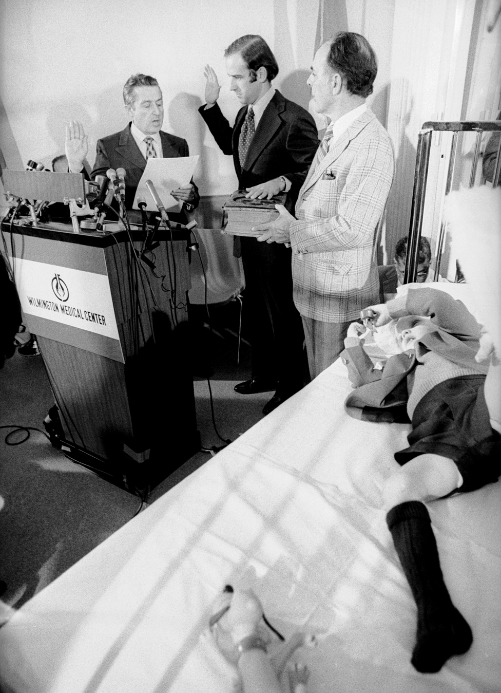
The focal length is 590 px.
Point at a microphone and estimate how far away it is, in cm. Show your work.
Pixel: (105, 205)
Opposite edges: (98, 230), (112, 183)
Span in pixels = √((112 − 98)² + (230 − 183)²) = 49 px
Actual span ≈ 15.3 cm
Depth = focal length × actual span / span in pixels = 590 × 15.3 / 49 = 184.2 cm
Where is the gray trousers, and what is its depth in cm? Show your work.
Pixel: (323, 343)
Opposite edges: (312, 379), (328, 322)
Span in pixels = √((328 − 312)² + (379 − 322)²) = 59 px
Actual span ≈ 20.0 cm
Depth = focal length × actual span / span in pixels = 590 × 20.0 / 59 = 200.0 cm
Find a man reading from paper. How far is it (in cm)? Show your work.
Pixel: (135, 143)
Opposite edges: (73, 121), (190, 210)
Span in pixels = √((190 − 73)² + (210 − 121)²) = 147 px
Actual span ≈ 66.4 cm
Depth = focal length × actual span / span in pixels = 590 × 66.4 / 147 = 266.5 cm
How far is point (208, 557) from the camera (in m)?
1.197
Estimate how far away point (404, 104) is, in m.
2.484
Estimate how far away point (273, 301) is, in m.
2.427
